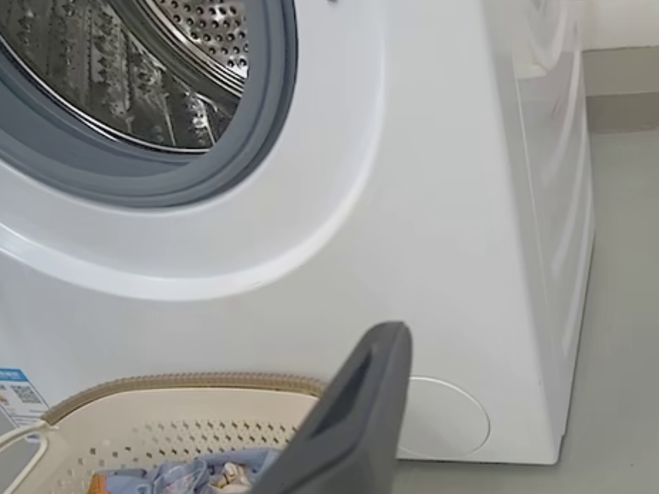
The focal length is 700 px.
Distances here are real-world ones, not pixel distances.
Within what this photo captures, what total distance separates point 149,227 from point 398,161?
9.18 inches

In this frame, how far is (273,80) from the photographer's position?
478mm

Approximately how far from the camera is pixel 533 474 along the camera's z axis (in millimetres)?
609

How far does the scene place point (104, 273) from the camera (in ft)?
2.109

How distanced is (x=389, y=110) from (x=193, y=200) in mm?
200

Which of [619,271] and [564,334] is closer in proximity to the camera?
[564,334]

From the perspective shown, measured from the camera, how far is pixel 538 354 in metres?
0.518

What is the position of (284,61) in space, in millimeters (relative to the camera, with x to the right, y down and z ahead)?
(-27, -118, 471)

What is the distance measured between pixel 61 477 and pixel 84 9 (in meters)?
0.392

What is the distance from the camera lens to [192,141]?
2.033 feet

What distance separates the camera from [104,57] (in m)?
0.656

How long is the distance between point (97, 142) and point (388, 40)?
29.4 centimetres

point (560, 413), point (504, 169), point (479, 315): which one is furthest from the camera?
point (560, 413)

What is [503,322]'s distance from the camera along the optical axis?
508 mm

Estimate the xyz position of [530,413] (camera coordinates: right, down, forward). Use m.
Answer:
(0.158, 0.136, 0.553)

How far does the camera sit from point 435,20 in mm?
397

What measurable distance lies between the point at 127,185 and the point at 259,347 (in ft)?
0.529

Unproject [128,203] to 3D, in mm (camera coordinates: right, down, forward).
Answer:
(-148, -33, 599)

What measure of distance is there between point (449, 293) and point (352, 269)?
0.073m

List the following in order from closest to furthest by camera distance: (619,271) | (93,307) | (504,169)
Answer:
(504,169) → (93,307) → (619,271)

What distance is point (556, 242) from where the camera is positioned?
1.922ft

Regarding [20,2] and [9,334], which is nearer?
[20,2]

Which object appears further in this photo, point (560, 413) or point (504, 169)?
point (560, 413)
